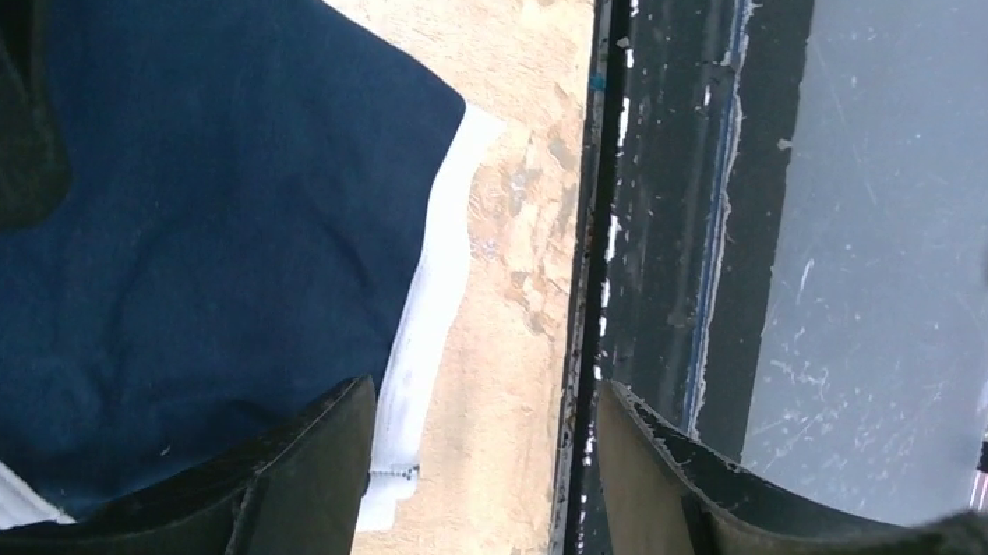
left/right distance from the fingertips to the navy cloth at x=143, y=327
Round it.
About 0.09 m left, I think.
